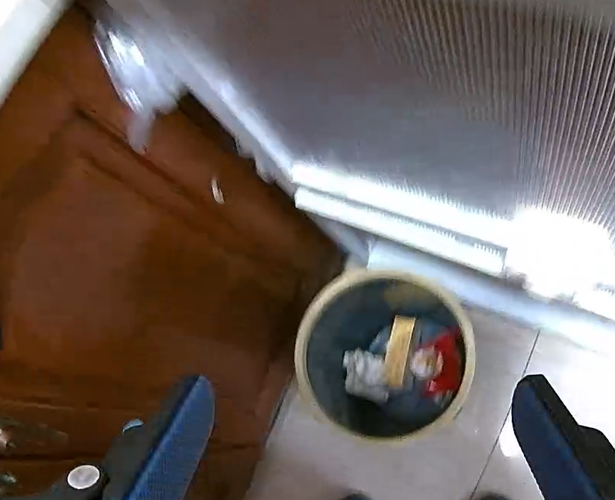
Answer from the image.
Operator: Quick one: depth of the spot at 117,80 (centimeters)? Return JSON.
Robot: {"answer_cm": 33.0}
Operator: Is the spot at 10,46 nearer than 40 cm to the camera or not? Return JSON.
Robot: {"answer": true}
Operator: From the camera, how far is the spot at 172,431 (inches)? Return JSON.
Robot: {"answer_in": 3.6}
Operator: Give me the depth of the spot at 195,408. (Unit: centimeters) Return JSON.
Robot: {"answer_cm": 10.2}
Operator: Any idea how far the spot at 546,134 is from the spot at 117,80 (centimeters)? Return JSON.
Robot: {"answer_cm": 31.3}
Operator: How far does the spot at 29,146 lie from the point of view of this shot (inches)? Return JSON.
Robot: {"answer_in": 11.5}
